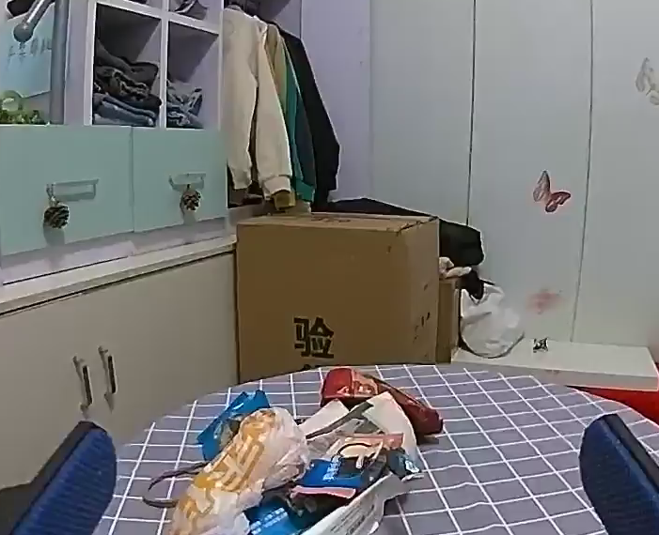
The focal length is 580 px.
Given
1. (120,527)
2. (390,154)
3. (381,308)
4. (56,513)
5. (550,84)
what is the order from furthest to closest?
(390,154)
(550,84)
(381,308)
(120,527)
(56,513)

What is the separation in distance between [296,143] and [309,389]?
1.078 metres

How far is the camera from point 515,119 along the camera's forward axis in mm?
1815

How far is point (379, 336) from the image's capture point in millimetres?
1354

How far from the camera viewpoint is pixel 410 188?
1993mm

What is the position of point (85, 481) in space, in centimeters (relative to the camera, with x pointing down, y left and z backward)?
(4.0, 4.6, -9.7)

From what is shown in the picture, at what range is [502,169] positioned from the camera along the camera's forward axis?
186.2 centimetres

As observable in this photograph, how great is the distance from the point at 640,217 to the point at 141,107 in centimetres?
153.6

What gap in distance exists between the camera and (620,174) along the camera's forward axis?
170.8 cm

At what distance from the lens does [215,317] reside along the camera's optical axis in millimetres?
1433

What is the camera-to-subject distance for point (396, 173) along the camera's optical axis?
1999mm

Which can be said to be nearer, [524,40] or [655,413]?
[655,413]

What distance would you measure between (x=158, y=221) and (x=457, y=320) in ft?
3.084

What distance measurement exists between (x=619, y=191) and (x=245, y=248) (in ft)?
3.953

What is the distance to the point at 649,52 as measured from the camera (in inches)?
62.76

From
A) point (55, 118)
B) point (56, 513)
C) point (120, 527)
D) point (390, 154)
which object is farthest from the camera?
point (390, 154)

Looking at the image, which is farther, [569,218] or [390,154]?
[390,154]

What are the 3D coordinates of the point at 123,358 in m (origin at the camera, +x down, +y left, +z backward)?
(0.187, 0.425, -1.135)

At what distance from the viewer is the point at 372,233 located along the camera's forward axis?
51.93 inches

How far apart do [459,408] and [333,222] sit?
32.63 inches

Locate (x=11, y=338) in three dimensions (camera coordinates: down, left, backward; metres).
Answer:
(0.121, 0.538, -0.871)

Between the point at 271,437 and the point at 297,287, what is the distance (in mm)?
989
